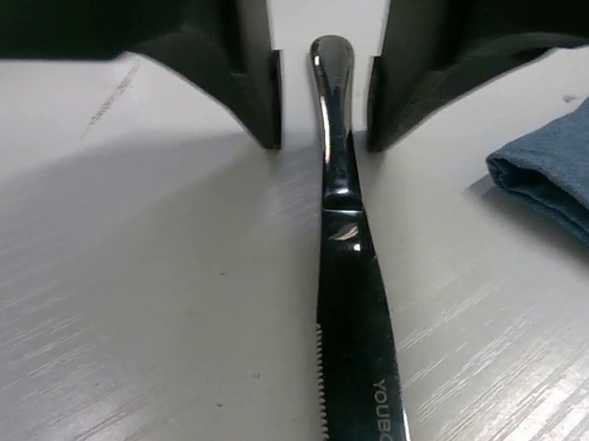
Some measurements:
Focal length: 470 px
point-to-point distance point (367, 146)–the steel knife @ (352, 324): 6.6 cm
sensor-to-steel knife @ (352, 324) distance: 9.8 cm
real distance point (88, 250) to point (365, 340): 7.2 cm
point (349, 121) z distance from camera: 13.9 cm
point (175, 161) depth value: 14.0 cm
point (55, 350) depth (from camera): 10.0 cm
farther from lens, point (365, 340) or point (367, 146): Point (367, 146)
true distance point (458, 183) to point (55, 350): 11.1 cm
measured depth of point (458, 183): 13.4 cm
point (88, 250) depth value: 11.8 cm
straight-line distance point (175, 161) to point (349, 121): 5.4 cm
